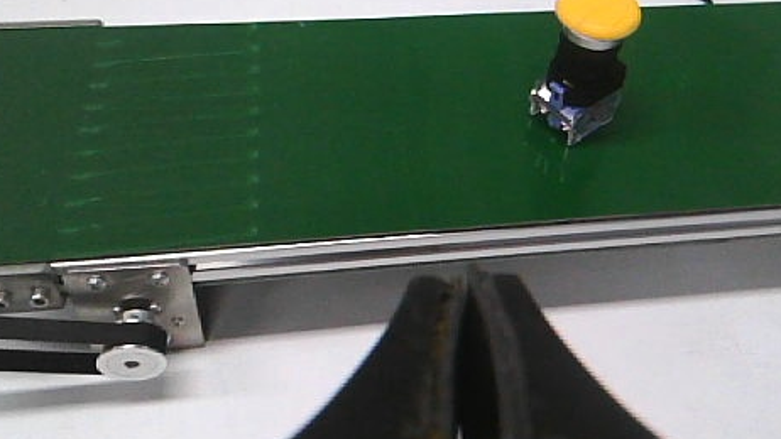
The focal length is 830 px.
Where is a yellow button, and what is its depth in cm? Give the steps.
Pixel: (595, 9)
Edge pixels: (555, 10), (641, 10)
Span in the image = 641 − 555 = 86 px
Actual span ≈ 3.7 cm
Depth = focal length × actual span ÷ span in the image = 830 × 3.7 ÷ 86 = 35.7 cm
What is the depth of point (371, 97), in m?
0.416
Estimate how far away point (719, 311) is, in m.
0.428
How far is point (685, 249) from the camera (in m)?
0.454
